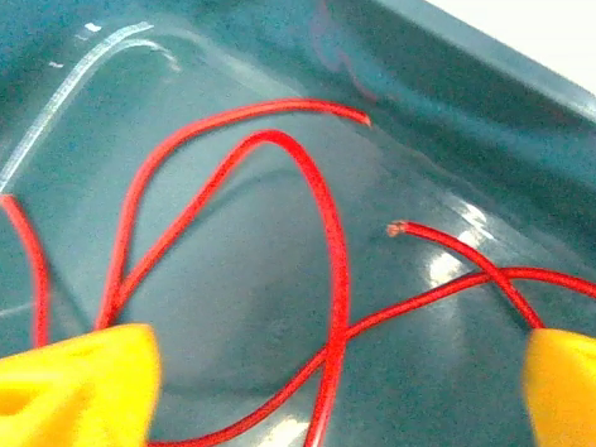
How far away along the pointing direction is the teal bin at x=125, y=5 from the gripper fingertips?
Roughly 9.5cm.
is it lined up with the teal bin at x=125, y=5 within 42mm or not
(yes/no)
No
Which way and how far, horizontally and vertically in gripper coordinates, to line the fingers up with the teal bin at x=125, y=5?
Left 6.9cm / up 5.0cm.
